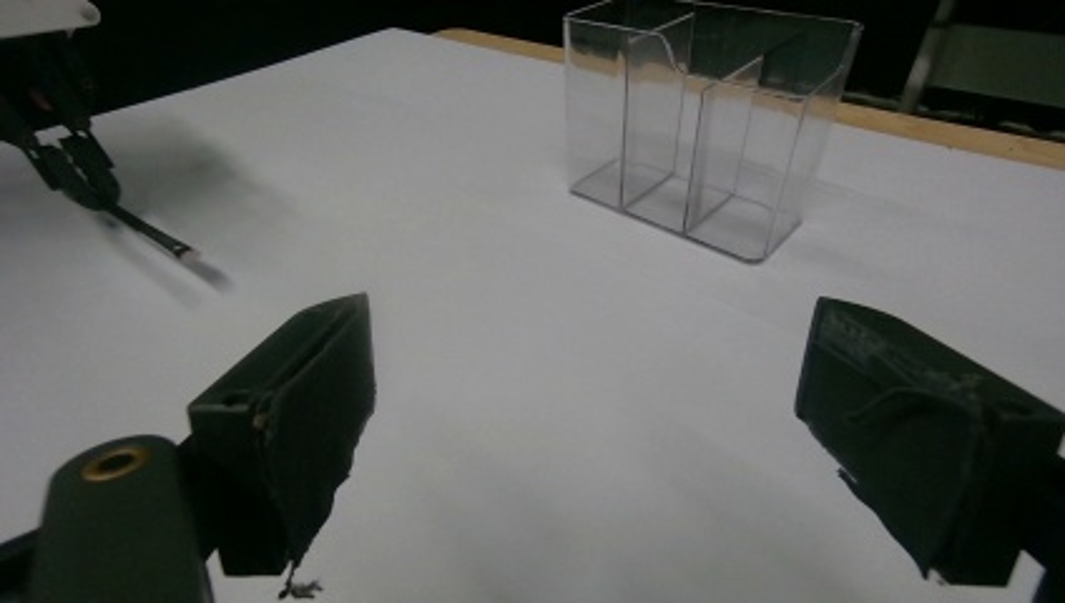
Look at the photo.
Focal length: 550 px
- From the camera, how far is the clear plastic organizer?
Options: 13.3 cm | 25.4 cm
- 25.4 cm
